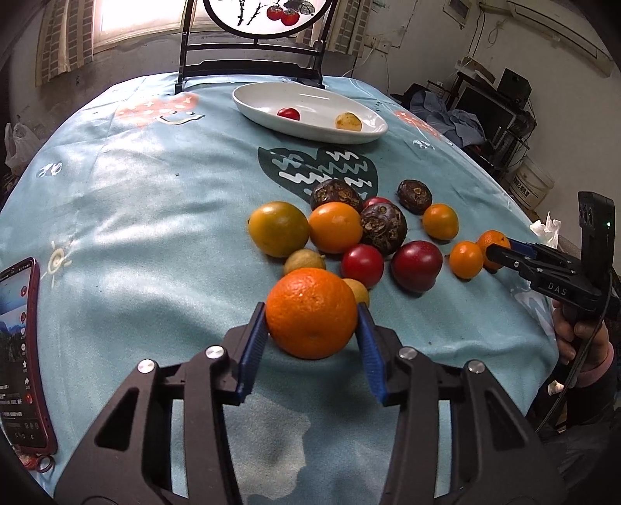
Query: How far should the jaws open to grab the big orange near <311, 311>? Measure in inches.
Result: Around 1.7 in
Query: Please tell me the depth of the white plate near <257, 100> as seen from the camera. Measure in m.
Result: Around 0.352 m
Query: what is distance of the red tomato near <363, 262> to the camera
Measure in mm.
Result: Around 152 mm
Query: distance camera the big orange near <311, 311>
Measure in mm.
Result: Around 99 mm
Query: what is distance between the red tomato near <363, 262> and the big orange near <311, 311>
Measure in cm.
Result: Around 6.5 cm
